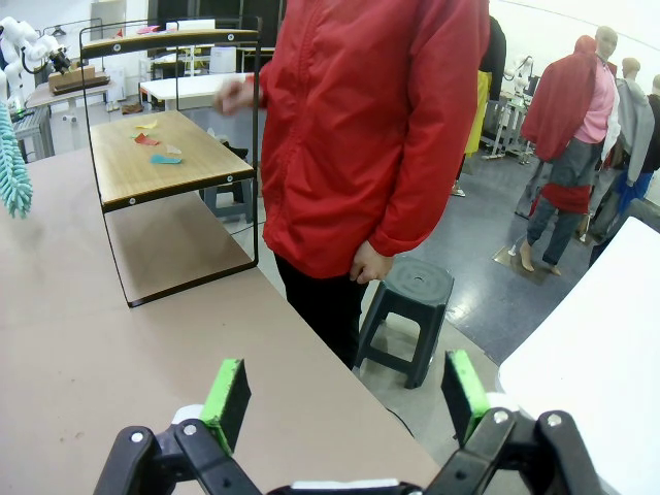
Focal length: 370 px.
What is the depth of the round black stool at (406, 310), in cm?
143.0
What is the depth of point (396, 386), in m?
1.385
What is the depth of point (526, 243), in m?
2.182
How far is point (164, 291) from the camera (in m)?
0.493
